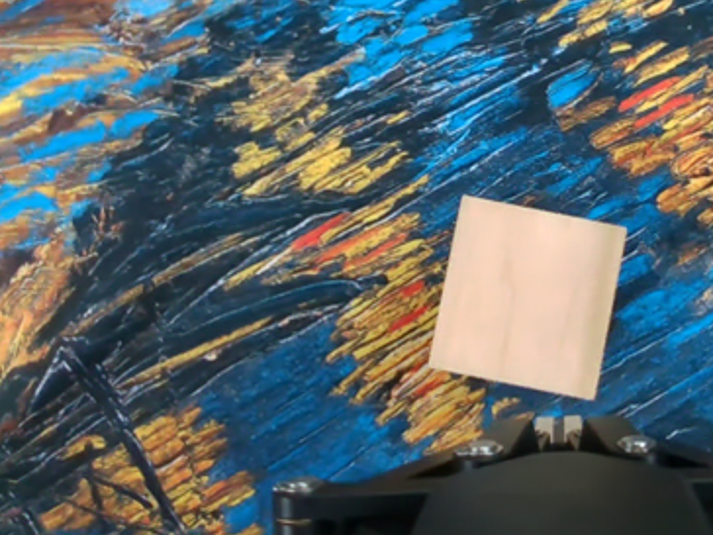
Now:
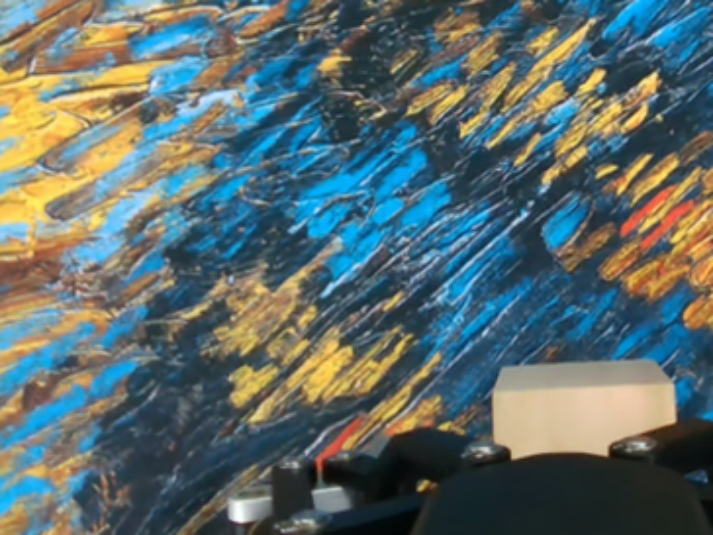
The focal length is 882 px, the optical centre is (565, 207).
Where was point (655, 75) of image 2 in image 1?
out of view
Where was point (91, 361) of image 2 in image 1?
[117, 103]
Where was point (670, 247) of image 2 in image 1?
[661, 133]
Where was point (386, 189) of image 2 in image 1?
[416, 15]
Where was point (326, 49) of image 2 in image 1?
out of view
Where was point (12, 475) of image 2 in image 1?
[25, 187]
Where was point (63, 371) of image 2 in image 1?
[91, 106]
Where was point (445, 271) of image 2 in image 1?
[451, 103]
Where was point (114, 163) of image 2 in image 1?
out of view
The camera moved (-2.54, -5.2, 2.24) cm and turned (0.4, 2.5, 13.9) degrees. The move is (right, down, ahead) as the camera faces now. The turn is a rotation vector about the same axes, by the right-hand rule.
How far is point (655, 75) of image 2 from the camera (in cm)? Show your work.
Same point in image 1: out of view, so can't triangulate
Depth ≈ 35.2 cm
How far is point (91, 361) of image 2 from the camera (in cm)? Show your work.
Same point in image 1: (117, 103)
Lens distortion: small
Without the rotation = (117, 103) rotated by (-0.4, -2.5, -13.9) degrees = (56, 225)
Parallax in y = 225 - 361 = -136 px
Pixels from centre = 225 - 207 = 18 px
Depth = (focal length * move down - pixels from centre * move ahead) / parallax = (882 * (-5.2) - 18 * 2.24) / (-136) = (-4586.4 - 40.32) / (-136) = -4626.72 / (-136) = 34.0 cm
